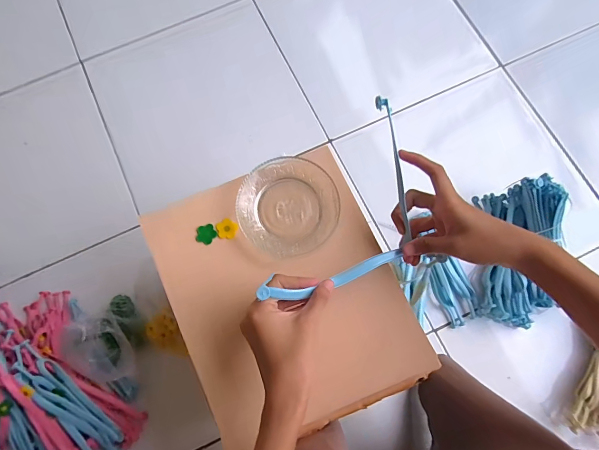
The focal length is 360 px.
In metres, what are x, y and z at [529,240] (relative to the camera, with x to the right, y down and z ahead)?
(0.197, 0.014, 0.310)

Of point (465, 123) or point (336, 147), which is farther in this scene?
point (465, 123)

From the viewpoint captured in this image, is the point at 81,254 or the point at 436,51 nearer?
the point at 81,254

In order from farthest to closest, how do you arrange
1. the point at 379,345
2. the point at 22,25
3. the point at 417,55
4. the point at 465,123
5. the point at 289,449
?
the point at 22,25 → the point at 417,55 → the point at 465,123 → the point at 379,345 → the point at 289,449

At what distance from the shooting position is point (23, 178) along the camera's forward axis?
671 millimetres

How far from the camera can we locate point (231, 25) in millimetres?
777

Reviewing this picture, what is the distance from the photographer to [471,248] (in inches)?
12.97

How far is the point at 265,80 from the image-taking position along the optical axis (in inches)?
29.56

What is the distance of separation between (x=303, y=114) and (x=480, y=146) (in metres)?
0.39

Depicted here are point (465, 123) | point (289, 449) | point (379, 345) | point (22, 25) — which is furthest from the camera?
point (22, 25)

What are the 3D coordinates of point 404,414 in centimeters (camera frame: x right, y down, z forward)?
(16.4, 29.7, 56.4)

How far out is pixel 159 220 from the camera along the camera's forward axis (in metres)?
0.40

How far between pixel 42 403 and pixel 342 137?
66.3 centimetres

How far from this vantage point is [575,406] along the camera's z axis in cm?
56.0

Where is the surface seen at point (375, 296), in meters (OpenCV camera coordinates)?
(0.084, 0.079, 0.400)

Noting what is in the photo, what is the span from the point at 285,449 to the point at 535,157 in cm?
74.3

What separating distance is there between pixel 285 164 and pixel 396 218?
141mm

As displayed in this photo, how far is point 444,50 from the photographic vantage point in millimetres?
818

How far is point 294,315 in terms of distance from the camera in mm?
318

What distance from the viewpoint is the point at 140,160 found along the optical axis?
70.0 cm

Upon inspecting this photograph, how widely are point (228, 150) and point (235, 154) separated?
1.7 cm

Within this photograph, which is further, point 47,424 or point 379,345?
point 47,424

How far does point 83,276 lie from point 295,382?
50.5 cm
